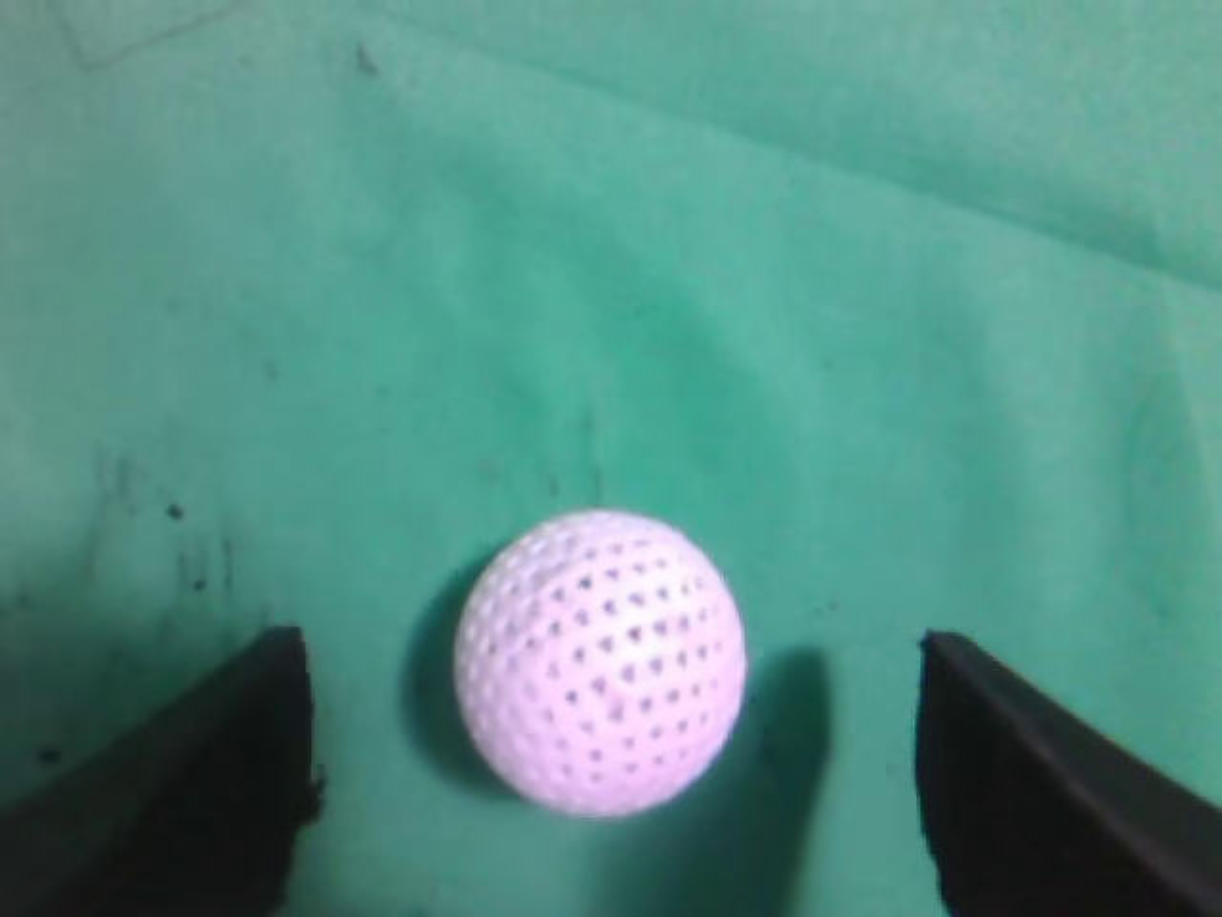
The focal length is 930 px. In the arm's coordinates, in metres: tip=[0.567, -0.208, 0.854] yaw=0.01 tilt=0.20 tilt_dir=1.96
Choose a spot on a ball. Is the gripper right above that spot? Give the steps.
Ball: pixel (600, 654)
Spot straight below the gripper: (606, 620)
Error right in the image ≈ 0.000 m
Error up in the image ≈ -0.004 m
Image right, in the arm's axes = (cos(yaw), sin(yaw)) = (cos(0.01), sin(0.01)) = (1.000, 0.010)
Image up, in the arm's axes = (-sin(yaw), cos(yaw)) = (-0.010, 1.000)
Move = error right · image right + error up · image up = 0.000 · (1.000, 0.010) + (-0.004) · (-0.010, 1.000) = (0.000, -0.004) m
Target = tip + move = (0.567, -0.208) + (0.000, -0.004) = (0.567, -0.212) m
Distance to move = √(0.000² + (-0.004)²) = 0.004 m
Lined up (within 0.02 m)? 0.004 < 0.02, so yes
